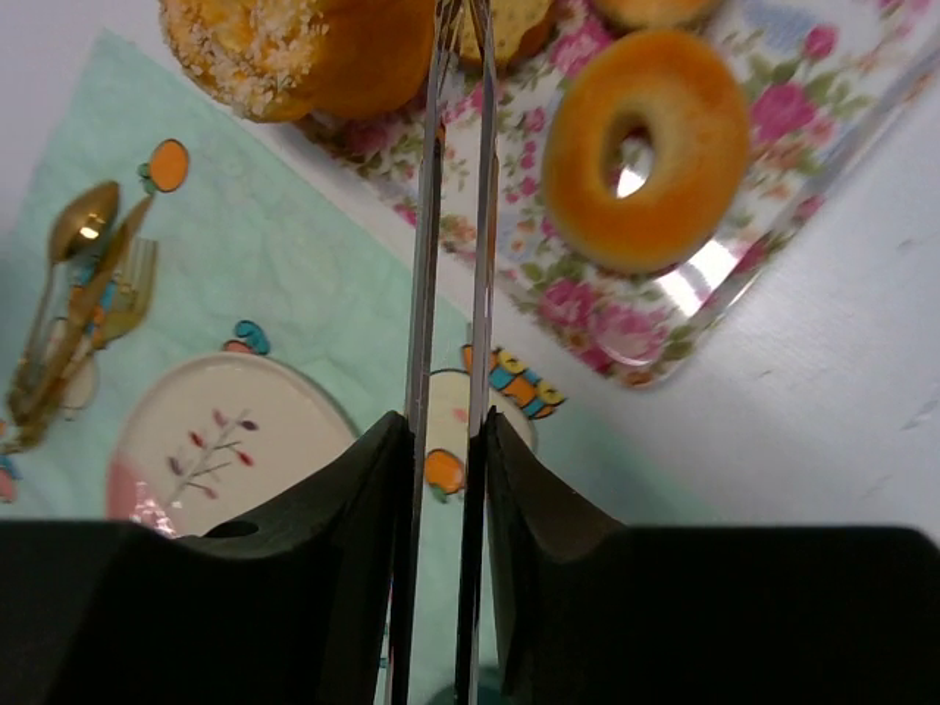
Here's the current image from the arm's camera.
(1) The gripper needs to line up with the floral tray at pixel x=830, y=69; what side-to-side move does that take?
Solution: right: 15.5 cm
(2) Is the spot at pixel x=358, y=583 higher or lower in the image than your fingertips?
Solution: lower
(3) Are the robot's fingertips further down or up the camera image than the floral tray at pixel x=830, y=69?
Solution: down
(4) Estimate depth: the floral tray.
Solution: around 23.7 cm
